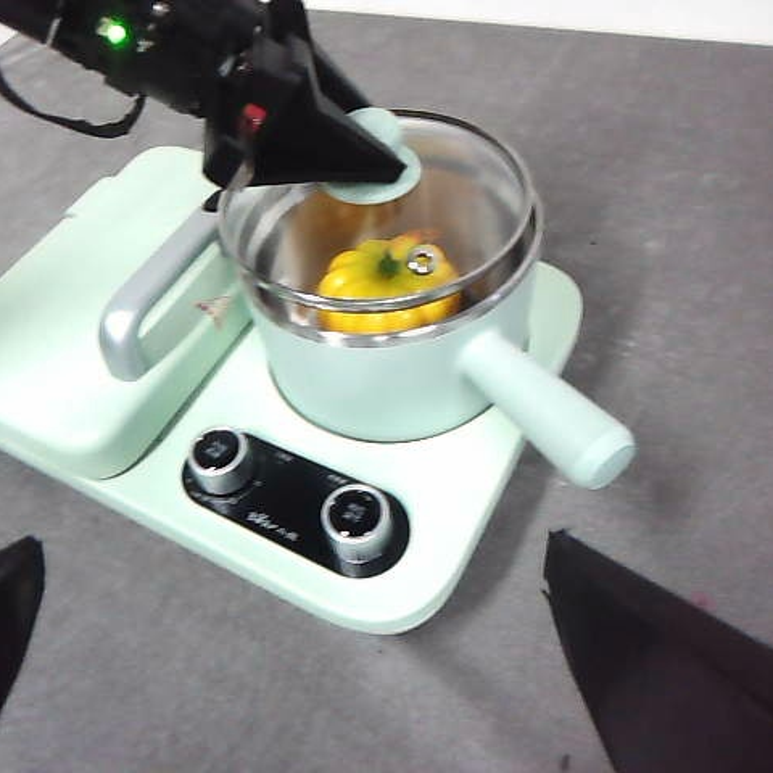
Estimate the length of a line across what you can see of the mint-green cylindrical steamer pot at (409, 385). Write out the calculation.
Real size ≈ 14.3 cm
Opposite edges: (278, 386), (531, 286)
Apparent size = sqrt((531 - 278)^2 + (386 - 286)^2) = 272 px
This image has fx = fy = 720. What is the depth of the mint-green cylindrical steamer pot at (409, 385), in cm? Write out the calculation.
Depth = focal length * real size / apparent size = 720 * 14.3 / 272 = 37.9 cm
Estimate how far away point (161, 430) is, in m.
0.420
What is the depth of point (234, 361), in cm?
45.1
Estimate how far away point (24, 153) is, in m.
0.762
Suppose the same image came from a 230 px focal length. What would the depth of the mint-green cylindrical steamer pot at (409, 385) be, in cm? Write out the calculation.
Depth = focal length * real size / apparent size = 230 * 14.3 / 272 = 12.1 cm
